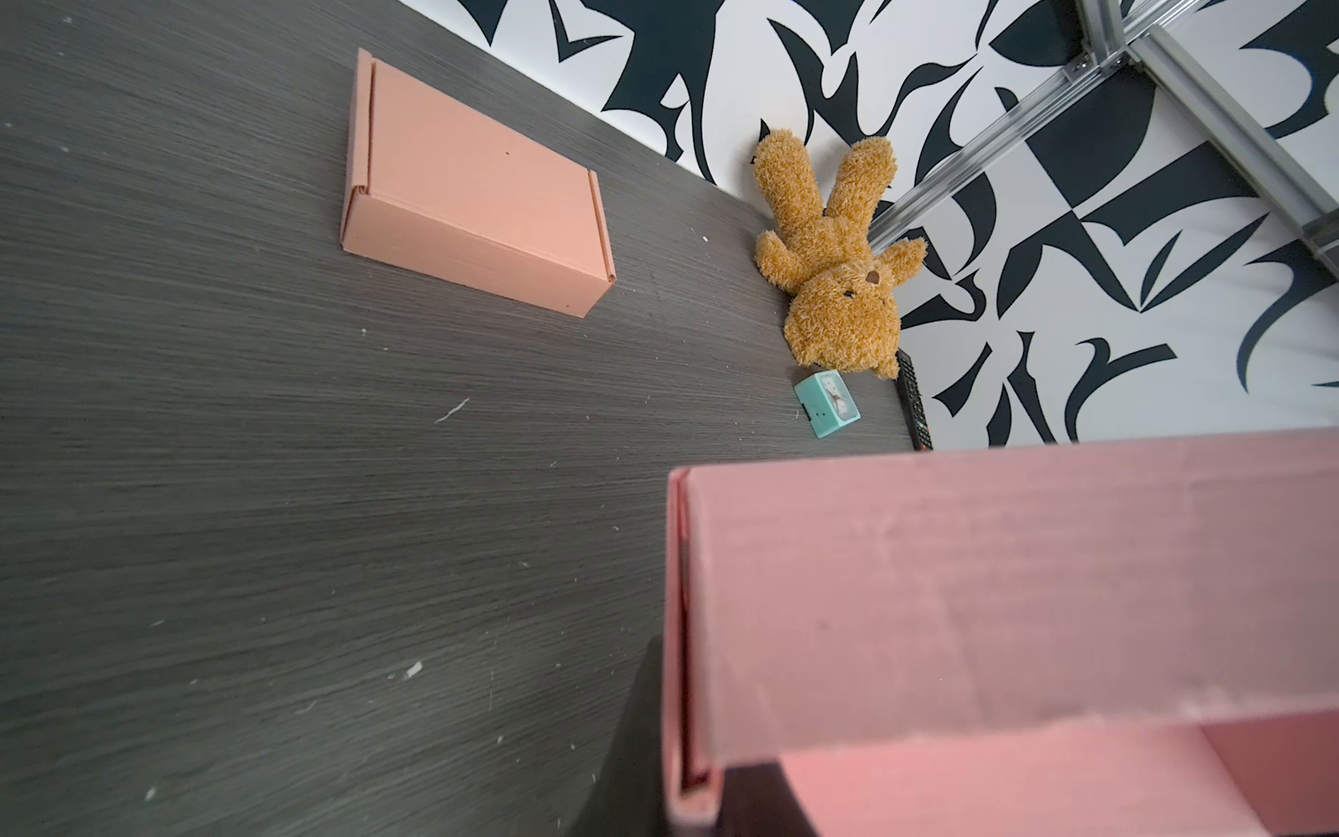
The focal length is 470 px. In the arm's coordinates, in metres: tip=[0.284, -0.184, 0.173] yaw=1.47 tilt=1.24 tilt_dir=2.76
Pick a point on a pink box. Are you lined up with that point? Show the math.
Pink box: at (1029, 640)
Spot straight below the gripper: (682, 669)
Offset right in the picture ≈ -0.002 m
Offset up in the picture ≈ -0.006 m, after correcting for the viewing angle (in raw pixels, the point is above the landing spot)
Picture right, in the arm's axes = (cos(yaw), sin(yaw)) = (cos(1.47), sin(1.47)) = (0.101, 0.995)
Picture up, in the arm's axes = (-sin(yaw), cos(yaw)) = (-0.995, 0.101)
Move = offset right · picture right + offset up · picture up = -0.002 · (0.101, 0.995) + (-0.006) · (-0.995, 0.101) = (0.006, -0.003) m
New position = tip + move = (0.284, -0.184) + (0.006, -0.003) = (0.290, -0.187) m
Length of the move = √(0.006² + (-0.003)²) = 0.007 m
Lined up (within 0.02 m)? 0.007 < 0.02, so yes
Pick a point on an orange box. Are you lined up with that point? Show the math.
Orange box: at (467, 204)
Spot straight below the gripper: (682, 669)
Offset right in the picture ≈ -0.069 m
Offset up in the picture ≈ 0.230 m
Picture right, in the arm's axes = (cos(yaw), sin(yaw)) = (cos(1.47), sin(1.47)) = (0.101, 0.995)
Picture up, in the arm's axes = (-sin(yaw), cos(yaw)) = (-0.995, 0.101)
Move = offset right · picture right + offset up · picture up = -0.069 · (0.101, 0.995) + 0.230 · (-0.995, 0.101) = (-0.236, -0.045) m
New position = tip + move = (0.284, -0.184) + (-0.236, -0.045) = (0.048, -0.229) m
Length of the move = √((-0.236)² + (-0.045)²) = 0.240 m
Lined up (within 0.02 m)? 0.240 ≥ 0.02, so no
